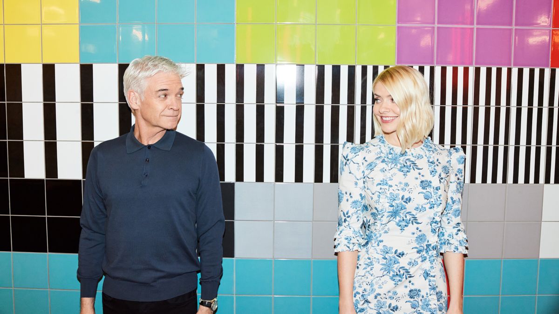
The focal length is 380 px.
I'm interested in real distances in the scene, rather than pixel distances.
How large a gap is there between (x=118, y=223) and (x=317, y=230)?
110 cm

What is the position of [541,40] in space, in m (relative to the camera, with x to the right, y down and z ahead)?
(1.51, -0.67, 2.20)

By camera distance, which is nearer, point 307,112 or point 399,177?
point 399,177

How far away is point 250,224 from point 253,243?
11 centimetres

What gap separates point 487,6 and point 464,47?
26 centimetres

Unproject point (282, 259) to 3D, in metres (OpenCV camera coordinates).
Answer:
(0.02, 0.60, 2.22)

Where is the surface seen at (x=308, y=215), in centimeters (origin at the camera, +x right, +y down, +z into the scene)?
(17, 34, 221)

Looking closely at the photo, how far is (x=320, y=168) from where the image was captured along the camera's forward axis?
2193mm

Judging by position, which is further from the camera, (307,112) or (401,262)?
(307,112)

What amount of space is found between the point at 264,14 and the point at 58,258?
187cm

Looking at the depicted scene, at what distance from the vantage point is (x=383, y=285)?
148 cm

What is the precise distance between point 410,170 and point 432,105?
85 centimetres

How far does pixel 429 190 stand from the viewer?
4.86ft

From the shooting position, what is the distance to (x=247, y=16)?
214 centimetres

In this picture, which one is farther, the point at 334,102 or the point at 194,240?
the point at 334,102

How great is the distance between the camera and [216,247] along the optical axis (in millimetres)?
1652

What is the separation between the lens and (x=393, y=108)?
4.86ft

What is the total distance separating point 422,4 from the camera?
215 centimetres

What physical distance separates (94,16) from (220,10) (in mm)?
718

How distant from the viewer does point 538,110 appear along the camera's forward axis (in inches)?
87.5

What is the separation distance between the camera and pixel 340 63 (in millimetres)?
2156
